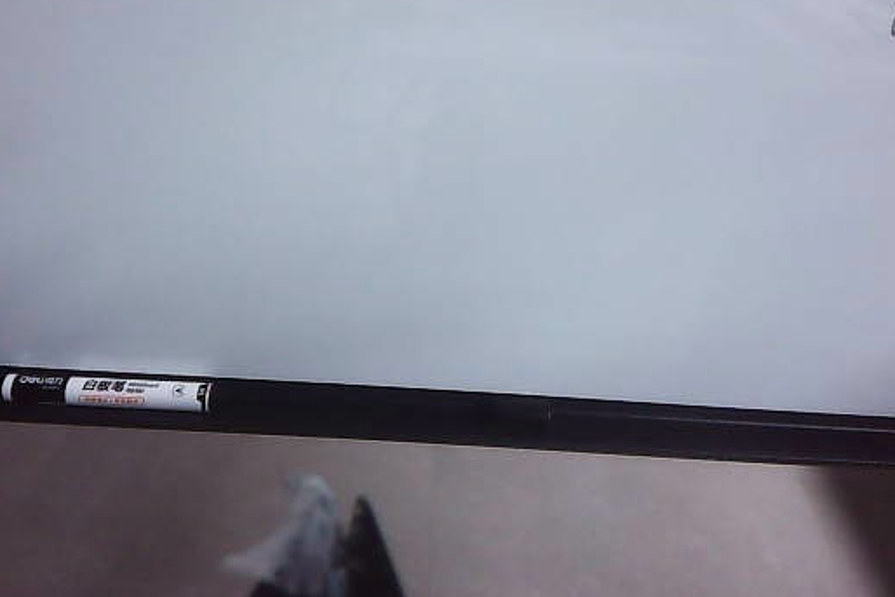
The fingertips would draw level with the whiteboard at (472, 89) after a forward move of 29.8 centimetres.
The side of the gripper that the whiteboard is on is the right.
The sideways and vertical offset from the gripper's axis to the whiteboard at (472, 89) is 3.4 centimetres to the right and 5.3 centimetres down.
